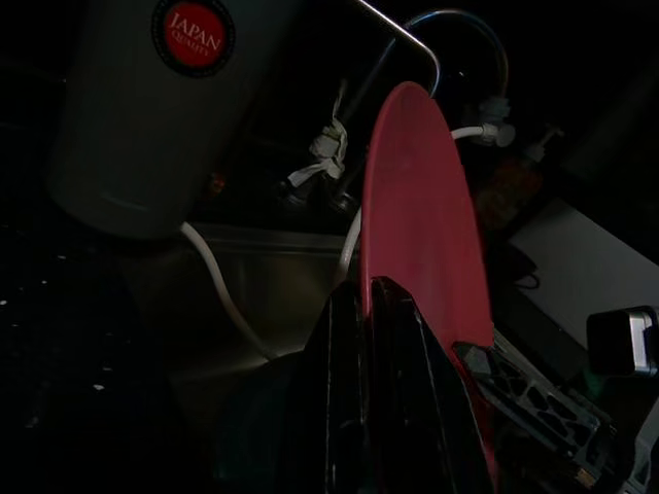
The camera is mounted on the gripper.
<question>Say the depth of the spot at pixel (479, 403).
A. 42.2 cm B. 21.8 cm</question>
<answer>B.</answer>
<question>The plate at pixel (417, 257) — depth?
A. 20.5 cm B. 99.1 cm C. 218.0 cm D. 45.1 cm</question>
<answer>A.</answer>
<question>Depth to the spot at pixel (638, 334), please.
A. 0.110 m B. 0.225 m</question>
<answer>B.</answer>
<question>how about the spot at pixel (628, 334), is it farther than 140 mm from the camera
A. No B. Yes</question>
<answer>B.</answer>
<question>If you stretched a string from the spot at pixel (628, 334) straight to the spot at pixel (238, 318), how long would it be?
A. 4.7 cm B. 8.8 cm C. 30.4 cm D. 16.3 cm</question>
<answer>C.</answer>
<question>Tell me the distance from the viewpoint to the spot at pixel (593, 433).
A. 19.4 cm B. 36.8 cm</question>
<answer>A.</answer>
